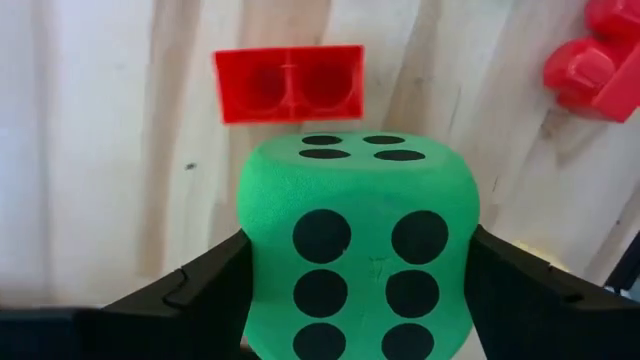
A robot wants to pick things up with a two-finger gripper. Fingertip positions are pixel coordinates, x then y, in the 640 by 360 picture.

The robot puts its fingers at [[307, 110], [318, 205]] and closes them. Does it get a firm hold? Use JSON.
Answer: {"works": false, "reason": "finger_hits_object"}

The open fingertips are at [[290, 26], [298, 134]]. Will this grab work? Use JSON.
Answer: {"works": true}

